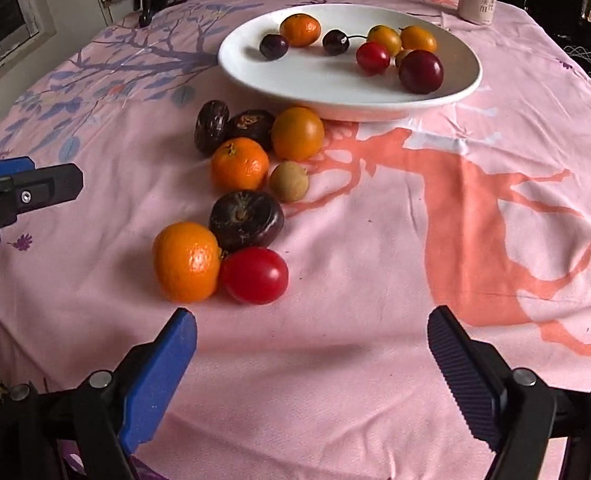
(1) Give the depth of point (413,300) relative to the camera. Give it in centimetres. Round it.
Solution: ~16 centimetres
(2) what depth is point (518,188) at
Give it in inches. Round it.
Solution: ~8 inches
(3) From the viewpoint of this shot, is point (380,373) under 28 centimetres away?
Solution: yes
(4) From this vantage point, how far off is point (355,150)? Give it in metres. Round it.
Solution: ~0.23 metres
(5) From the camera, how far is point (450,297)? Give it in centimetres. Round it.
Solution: ~16 centimetres
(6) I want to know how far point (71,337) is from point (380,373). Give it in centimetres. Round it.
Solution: ~17 centimetres
